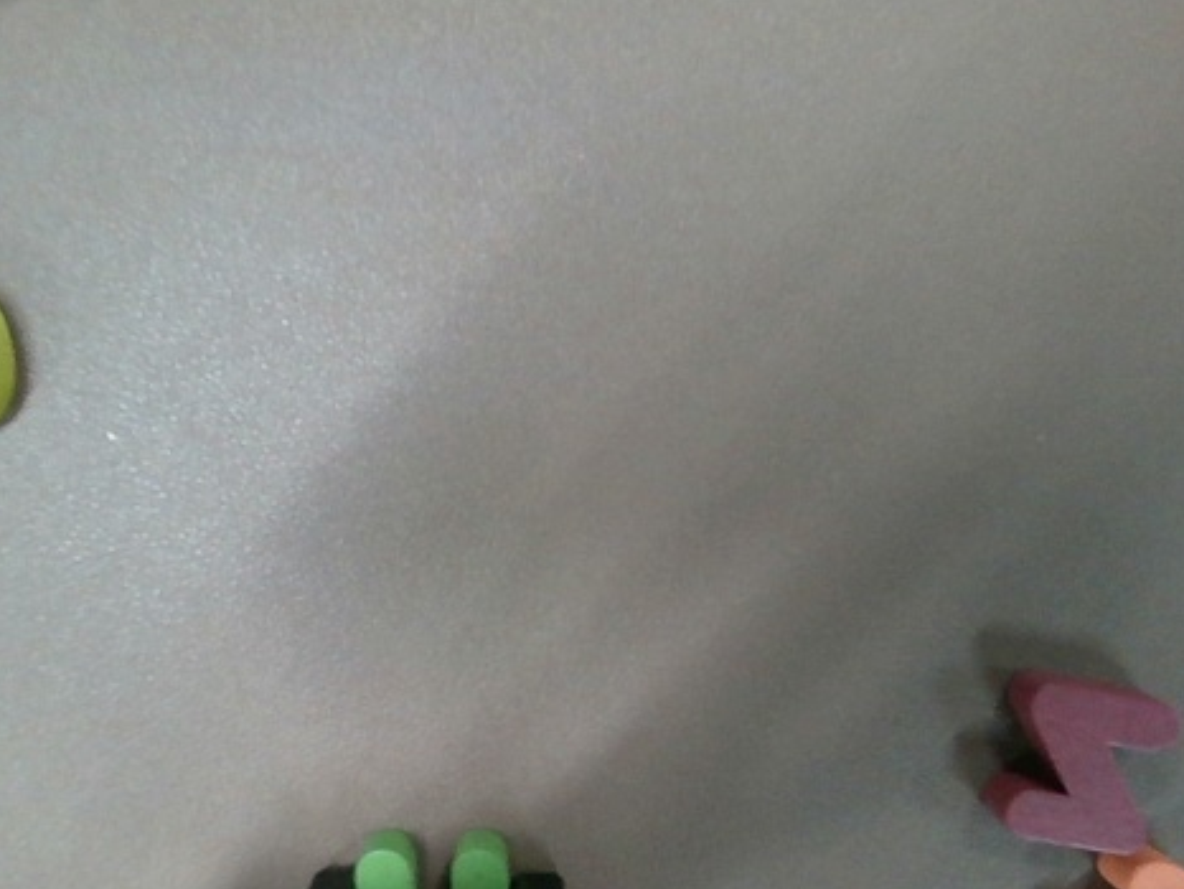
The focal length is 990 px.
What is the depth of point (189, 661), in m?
0.15
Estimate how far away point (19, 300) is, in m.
0.14
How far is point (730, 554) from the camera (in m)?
0.15
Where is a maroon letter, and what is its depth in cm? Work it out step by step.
Pixel: (1078, 755)
Endpoints: (1064, 848), (1097, 681)
Span in pixels = √((1097 - 1064)² + (848 - 681)²) = 170 px
True span ≈ 2.5 cm
Depth = focal length · true span / span in pixels = 990 · 2.5 / 170 = 14.6 cm
